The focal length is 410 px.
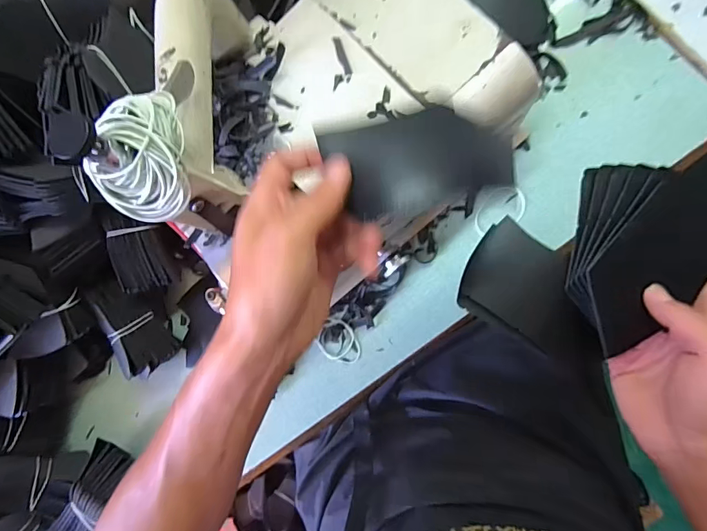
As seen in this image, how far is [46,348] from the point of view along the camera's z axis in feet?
1.511

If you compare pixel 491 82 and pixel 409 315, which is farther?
pixel 409 315

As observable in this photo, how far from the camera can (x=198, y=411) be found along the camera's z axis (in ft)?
0.787

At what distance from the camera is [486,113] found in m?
0.374

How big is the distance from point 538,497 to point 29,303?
574mm

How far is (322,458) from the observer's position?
516mm

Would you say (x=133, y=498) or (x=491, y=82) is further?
(x=491, y=82)

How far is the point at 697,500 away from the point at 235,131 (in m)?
0.455

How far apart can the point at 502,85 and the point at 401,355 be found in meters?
0.312

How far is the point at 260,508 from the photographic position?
1.128 metres

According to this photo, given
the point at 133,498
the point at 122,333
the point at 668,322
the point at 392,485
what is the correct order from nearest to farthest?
the point at 133,498 < the point at 668,322 < the point at 392,485 < the point at 122,333

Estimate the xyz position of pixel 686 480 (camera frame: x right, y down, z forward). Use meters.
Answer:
(0.218, 0.142, 0.294)

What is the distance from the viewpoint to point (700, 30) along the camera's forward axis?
1.596 feet

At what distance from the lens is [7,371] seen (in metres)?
0.468

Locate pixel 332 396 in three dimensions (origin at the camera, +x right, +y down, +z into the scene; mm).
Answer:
(-29, 167, 523)

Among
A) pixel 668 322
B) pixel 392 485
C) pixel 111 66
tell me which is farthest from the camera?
pixel 392 485

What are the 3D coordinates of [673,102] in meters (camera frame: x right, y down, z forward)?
(0.354, -0.182, 0.491)

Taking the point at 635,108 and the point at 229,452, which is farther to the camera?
the point at 635,108

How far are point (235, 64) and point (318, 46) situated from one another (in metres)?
0.084

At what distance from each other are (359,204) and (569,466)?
13.55 inches

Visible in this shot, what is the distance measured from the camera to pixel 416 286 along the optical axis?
20.22 inches

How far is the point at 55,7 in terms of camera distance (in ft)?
1.252

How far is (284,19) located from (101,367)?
20.23 inches
